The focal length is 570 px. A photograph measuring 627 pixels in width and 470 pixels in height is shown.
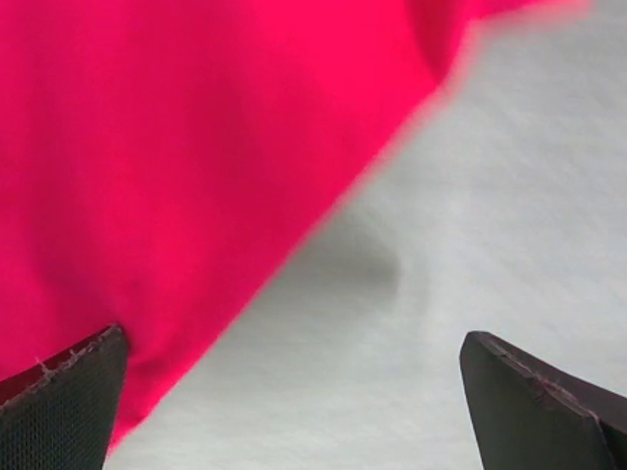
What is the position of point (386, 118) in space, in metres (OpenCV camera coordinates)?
(0.019, -0.031, 0.154)

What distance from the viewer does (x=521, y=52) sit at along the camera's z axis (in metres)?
0.160

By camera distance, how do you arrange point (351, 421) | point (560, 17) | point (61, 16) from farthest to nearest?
point (351, 421) → point (560, 17) → point (61, 16)

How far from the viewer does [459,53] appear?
0.154m

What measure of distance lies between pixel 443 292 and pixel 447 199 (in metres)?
0.030

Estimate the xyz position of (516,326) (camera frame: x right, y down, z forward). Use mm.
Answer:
(69, 31, 191)

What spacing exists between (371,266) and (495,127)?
0.054m

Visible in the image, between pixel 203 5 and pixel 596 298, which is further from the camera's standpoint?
pixel 596 298

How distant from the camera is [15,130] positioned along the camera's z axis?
12.9 cm

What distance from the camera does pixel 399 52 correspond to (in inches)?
5.90

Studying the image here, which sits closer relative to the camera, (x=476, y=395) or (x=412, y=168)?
(x=476, y=395)

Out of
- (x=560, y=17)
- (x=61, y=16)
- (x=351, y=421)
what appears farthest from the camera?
(x=351, y=421)

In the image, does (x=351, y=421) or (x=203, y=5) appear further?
(x=351, y=421)

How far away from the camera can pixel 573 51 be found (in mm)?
165

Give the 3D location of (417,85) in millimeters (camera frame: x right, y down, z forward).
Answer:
(28, -40, 154)

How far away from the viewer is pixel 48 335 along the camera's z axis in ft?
0.474

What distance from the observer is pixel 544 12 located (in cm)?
15.8

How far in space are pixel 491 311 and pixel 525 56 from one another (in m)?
0.079

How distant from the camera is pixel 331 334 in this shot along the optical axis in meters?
0.170

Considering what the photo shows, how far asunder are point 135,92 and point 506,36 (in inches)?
3.91

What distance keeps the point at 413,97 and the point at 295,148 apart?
0.115ft

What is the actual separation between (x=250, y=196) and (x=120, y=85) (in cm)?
4.1

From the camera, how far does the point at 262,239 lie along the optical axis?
153 millimetres
